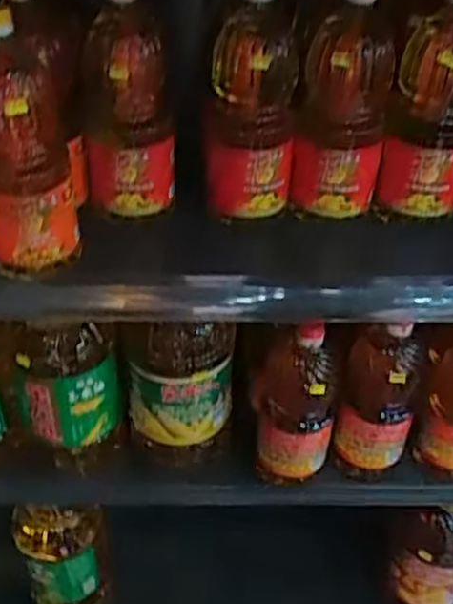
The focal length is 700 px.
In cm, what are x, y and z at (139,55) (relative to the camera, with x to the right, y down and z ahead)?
(-9.5, -26.6, 77.8)

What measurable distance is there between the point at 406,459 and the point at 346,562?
0.371 metres

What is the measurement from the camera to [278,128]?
0.807 meters

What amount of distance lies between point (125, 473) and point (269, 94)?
0.583 m

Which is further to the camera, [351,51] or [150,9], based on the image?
[150,9]

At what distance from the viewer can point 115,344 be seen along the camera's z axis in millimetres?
955

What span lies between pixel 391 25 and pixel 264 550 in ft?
3.083

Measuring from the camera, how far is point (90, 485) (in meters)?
1.058

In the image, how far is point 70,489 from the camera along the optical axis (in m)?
1.076

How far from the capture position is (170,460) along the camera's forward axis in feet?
3.478

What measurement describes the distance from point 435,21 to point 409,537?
3.053 feet

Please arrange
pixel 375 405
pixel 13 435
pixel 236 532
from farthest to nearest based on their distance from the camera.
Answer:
pixel 236 532 > pixel 13 435 > pixel 375 405

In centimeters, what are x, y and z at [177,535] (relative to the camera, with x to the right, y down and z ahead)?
(-9.0, 43.5, 128.1)

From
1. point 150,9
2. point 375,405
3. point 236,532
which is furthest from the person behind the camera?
point 236,532

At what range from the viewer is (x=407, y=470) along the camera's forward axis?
1.047m

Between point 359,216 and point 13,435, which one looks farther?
point 13,435

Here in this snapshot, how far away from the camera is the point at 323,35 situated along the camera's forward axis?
745mm

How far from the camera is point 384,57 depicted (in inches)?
29.19

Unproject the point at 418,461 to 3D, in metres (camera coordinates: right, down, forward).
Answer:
(0.286, 0.238, 1.048)

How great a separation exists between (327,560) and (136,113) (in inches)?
36.55

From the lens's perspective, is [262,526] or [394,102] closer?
[394,102]

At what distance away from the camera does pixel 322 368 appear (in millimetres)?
903

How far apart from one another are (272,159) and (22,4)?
1.026ft
